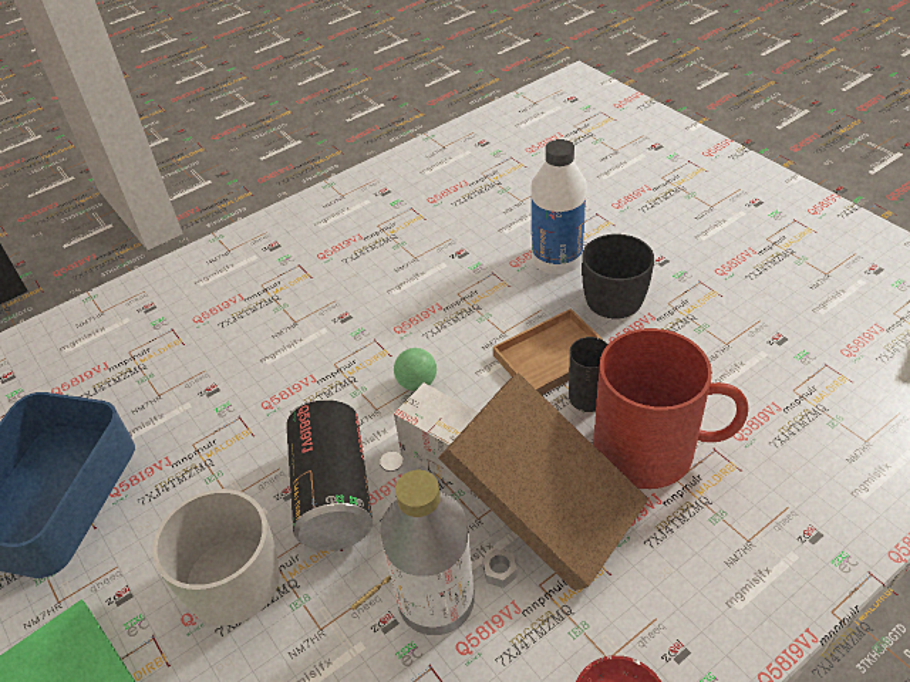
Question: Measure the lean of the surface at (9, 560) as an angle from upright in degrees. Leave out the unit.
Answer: 0

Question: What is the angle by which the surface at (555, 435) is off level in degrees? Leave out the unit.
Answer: 31

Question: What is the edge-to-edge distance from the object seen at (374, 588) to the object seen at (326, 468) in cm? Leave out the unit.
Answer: 3.8

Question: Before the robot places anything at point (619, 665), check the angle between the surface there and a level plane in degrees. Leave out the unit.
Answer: 53

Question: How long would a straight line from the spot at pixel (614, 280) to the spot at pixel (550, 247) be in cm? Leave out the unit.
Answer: 10.3

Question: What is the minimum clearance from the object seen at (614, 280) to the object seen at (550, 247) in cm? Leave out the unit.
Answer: 2.7

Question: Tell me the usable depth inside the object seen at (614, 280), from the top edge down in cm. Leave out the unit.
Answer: 5.5

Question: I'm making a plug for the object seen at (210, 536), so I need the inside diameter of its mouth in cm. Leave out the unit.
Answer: 8.2

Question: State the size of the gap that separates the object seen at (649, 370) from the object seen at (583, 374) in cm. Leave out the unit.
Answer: 1.2

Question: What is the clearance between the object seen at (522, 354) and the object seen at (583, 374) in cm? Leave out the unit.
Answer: 0.9

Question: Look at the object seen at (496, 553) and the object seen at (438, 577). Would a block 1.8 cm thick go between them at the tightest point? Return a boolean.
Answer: false

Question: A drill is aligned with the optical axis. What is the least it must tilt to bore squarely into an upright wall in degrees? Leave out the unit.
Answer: 46

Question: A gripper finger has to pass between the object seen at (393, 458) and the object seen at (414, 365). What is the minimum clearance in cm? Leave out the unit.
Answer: 6.8

